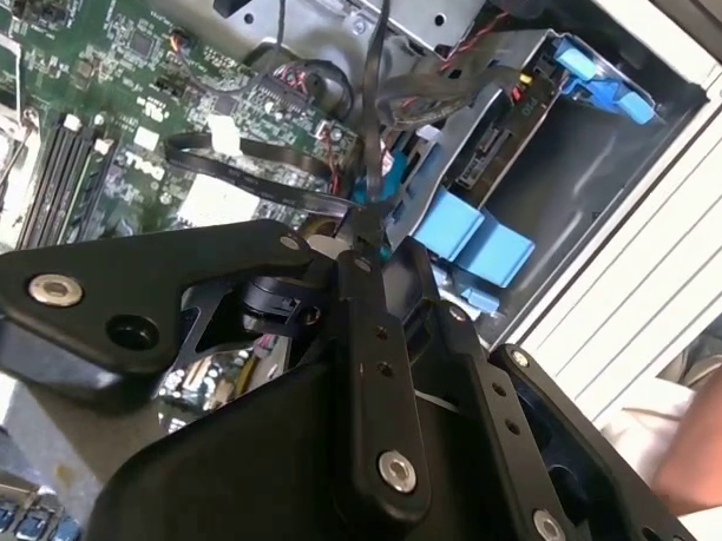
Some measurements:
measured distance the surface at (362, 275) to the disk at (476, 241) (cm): 11.7
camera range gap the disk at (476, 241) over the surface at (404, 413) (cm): 14.3
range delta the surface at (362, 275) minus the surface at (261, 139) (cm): -19.8
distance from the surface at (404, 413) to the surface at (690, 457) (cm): 68.5
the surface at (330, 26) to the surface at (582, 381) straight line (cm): 39.8
